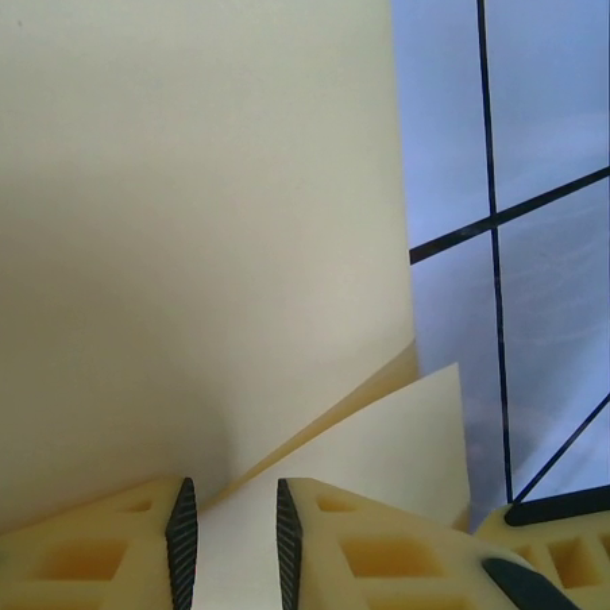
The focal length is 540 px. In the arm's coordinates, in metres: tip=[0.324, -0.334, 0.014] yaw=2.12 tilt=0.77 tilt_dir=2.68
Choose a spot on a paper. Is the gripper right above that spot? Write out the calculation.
Paper: pixel (109, 224)
Where the gripper would land: (210, 489)
Gap right in the image ≈ -0.020 m
Gap up in the image ≈ 0.048 m
Image right, in the arm's axes = (cos(yaw), sin(yaw)) = (cos(2.12), sin(2.12)) = (-0.522, 0.853)
Image up, in the arm's axes = (-sin(yaw), cos(yaw)) = (-0.853, -0.522)
Move = gap right × image right + gap up × image up = -0.020 × (-0.522, 0.853) + 0.048 × (-0.853, -0.522) = (-0.031, -0.042) m
New position = tip + move = (0.324, -0.334) + (-0.031, -0.042) = (0.293, -0.376) m
Distance to move = √((-0.031)² + (-0.042)²) = 0.052 m
Lined up (within 0.02 m)? 0.052 ≥ 0.02, so no
